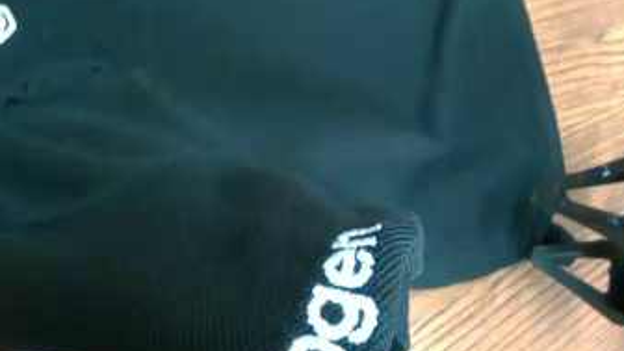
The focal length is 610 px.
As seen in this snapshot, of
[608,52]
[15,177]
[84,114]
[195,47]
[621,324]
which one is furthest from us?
[608,52]

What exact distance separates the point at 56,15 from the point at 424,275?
30.1 cm

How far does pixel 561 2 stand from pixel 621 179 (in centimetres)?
24.6

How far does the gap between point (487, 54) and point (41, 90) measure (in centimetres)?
34.4

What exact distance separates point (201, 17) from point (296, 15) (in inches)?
2.72

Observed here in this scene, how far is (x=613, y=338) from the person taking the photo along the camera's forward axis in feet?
1.786

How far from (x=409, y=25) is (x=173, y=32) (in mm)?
186

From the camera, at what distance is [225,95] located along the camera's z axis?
0.398m

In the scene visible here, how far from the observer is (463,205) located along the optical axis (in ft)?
1.544

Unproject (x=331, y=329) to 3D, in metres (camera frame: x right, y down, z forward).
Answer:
(0.003, 0.020, 0.081)

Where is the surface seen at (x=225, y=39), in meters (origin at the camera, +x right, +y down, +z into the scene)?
(-0.057, -0.090, 0.402)

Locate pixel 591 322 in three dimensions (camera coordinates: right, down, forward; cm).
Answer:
(25.3, 13.2, 53.3)

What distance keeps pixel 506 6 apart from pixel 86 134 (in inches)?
14.37

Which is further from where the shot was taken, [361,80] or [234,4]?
[361,80]

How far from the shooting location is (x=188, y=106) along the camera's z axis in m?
0.386

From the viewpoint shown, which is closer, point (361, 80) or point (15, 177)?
point (15, 177)

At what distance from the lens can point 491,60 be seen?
505 mm

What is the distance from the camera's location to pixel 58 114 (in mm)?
352

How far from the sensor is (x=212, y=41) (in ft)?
1.306

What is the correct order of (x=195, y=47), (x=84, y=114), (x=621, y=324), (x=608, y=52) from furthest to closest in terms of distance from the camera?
(x=608, y=52)
(x=621, y=324)
(x=195, y=47)
(x=84, y=114)

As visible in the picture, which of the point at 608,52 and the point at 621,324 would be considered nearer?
the point at 621,324

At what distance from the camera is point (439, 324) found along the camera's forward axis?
46.0 centimetres

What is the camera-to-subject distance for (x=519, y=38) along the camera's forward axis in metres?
0.520
